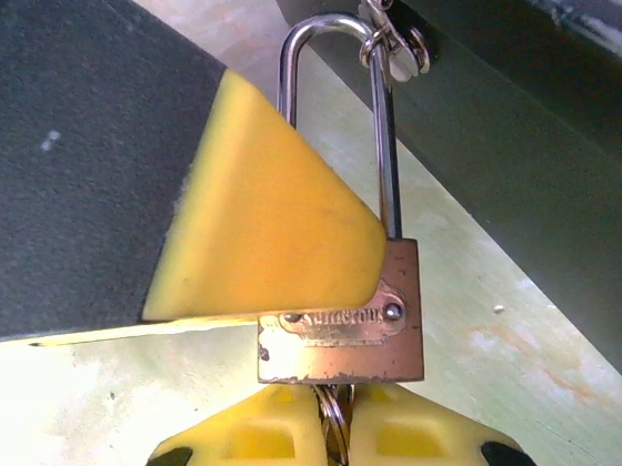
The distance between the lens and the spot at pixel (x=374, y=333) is 0.074 metres.
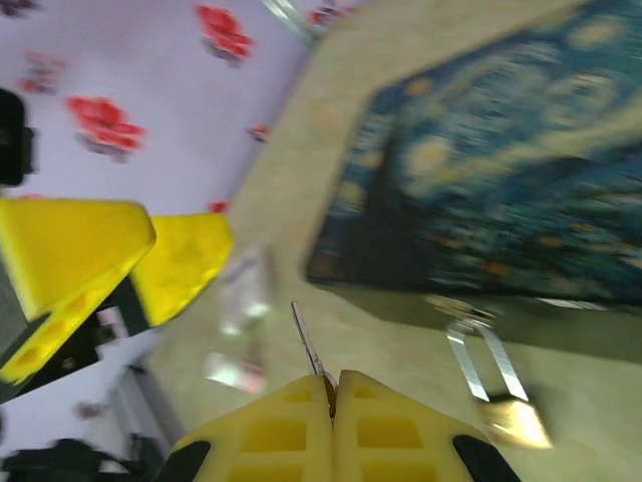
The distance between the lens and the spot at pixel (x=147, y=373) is 0.602 metres.
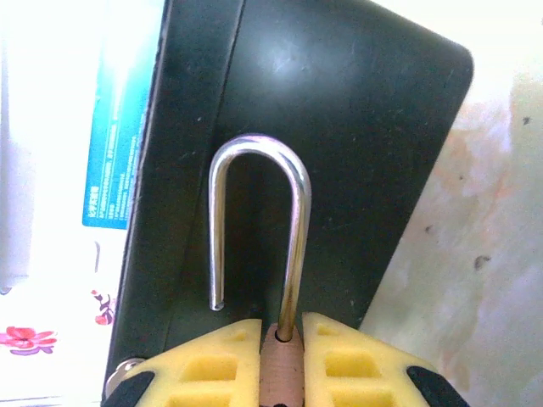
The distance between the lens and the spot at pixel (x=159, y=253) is 0.085 metres.
